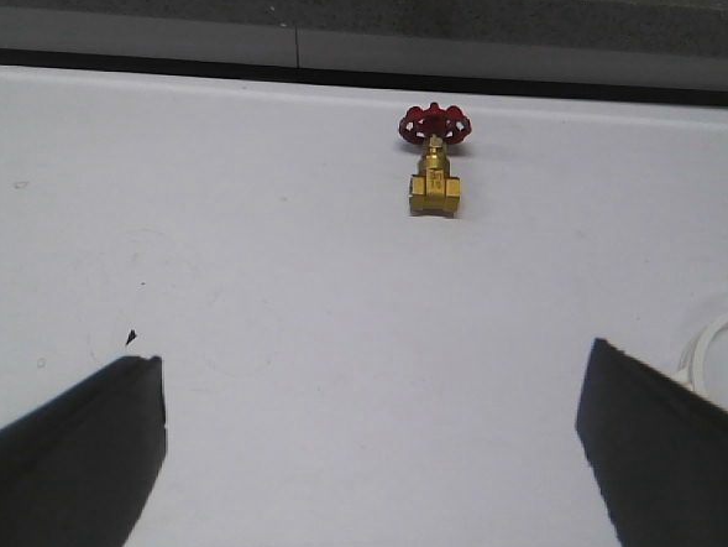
Operator: camera to point (375, 29) distance pls
In mm, please. Just the number.
Robot: 440
Operator: What is the distance between the camera and point (100, 124)? In mm, please. Just the number.
Robot: 460
Operator: is point (279, 300) nearer to camera compared to point (492, 482)
True or false?
Robot: False
Operator: Is point (596, 300) at a shallower depth than point (127, 68)? True or false?
Robot: True
Operator: distance camera point (537, 516)
In mm, please. Just the number.
Robot: 328
